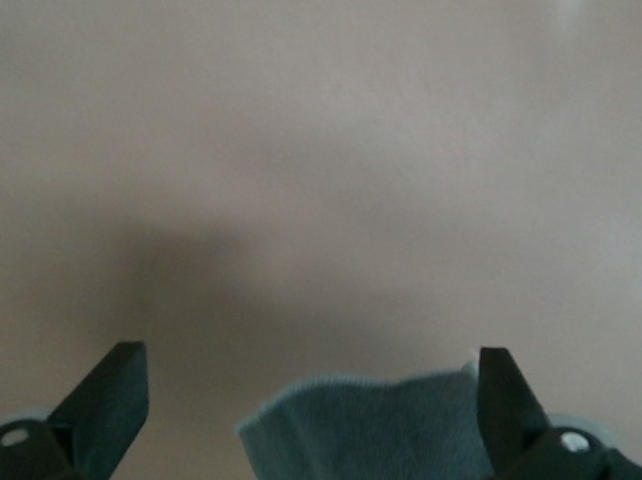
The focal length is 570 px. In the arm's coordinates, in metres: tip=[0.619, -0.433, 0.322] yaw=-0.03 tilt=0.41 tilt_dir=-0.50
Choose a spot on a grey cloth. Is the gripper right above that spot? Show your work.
Grey cloth: pixel (342, 441)
Going straight down, the gripper lands at: (191, 146)
Offset right in the image: about 0.022 m
Offset up in the image: about -0.062 m
Image right, in the arm's axes = (cos(yaw), sin(yaw)) = (cos(-0.03), sin(-0.03)) = (1.000, -0.030)
Image up, in the arm's axes = (-sin(yaw), cos(yaw)) = (0.030, 1.000)
Move = offset right * image right + offset up * image up = 0.022 * (1.000, -0.030) + (-0.062) * (0.030, 1.000) = (0.020, -0.063) m
New position = tip + move = (0.619, -0.433) + (0.020, -0.063) = (0.639, -0.496) m
Distance to move = sqrt(0.020^2 + (-0.063)^2) = 0.066 m
Lined up (within 0.02 m)? 0.066 >= 0.02, so no
